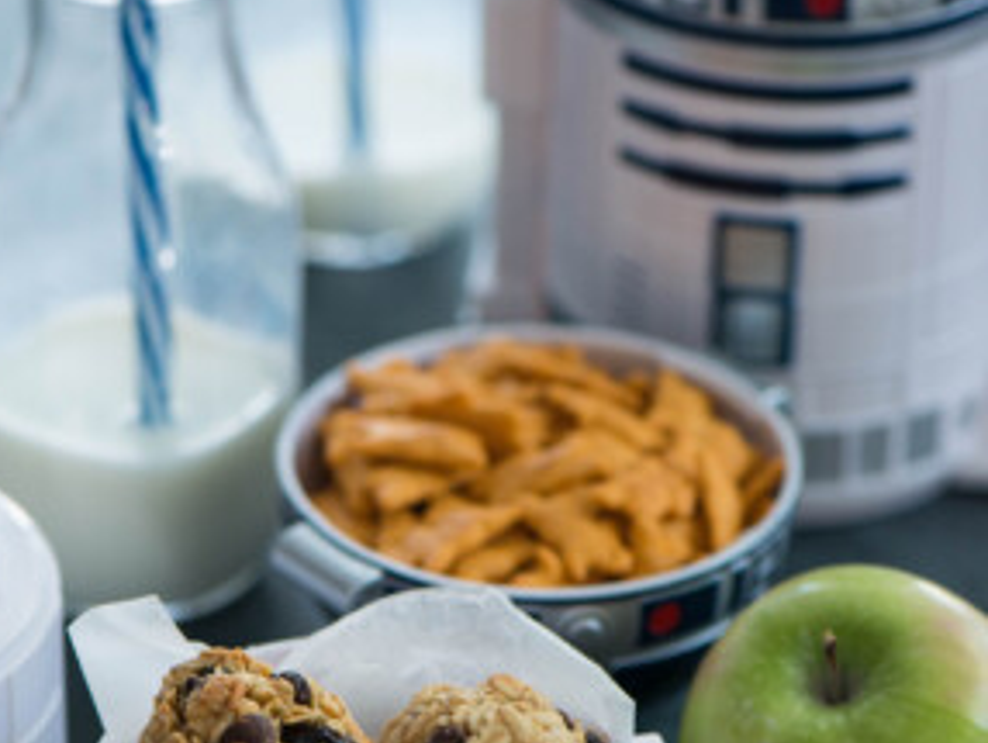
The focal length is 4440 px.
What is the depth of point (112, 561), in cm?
107.3
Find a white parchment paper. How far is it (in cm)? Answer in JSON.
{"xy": [361, 658], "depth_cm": 92.5}
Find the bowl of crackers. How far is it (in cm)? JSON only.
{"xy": [547, 485], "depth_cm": 103.8}
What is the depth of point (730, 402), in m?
1.083
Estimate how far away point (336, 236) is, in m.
1.237
